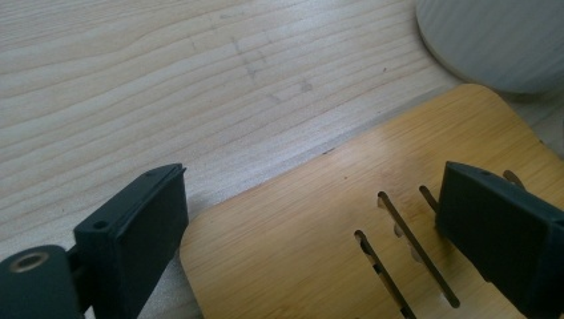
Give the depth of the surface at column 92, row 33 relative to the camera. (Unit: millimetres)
Roughly 134 millimeters.
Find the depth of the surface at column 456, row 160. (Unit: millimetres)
Roughly 110 millimeters.
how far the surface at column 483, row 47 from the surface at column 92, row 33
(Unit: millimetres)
Roughly 175 millimeters.
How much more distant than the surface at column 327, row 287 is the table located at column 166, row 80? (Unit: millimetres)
Roughly 39 millimeters.
